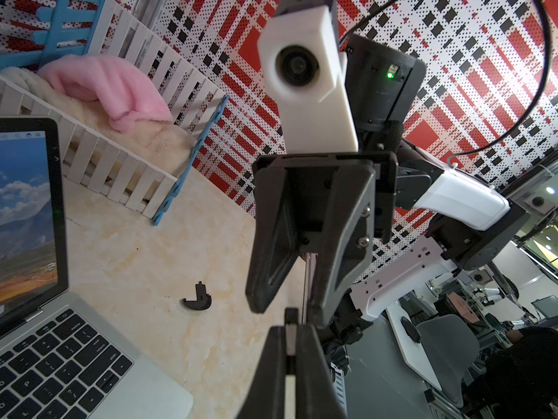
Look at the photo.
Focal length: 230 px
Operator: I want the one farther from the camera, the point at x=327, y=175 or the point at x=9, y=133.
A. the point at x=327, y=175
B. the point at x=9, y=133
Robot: B
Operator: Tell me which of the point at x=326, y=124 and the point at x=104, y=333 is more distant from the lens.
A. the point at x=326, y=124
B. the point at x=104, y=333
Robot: B
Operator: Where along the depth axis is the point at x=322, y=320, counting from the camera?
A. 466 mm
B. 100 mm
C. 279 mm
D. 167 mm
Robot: B
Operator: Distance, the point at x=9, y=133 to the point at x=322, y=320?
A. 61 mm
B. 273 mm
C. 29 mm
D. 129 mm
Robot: B
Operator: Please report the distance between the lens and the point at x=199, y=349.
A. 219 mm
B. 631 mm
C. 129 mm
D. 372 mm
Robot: D
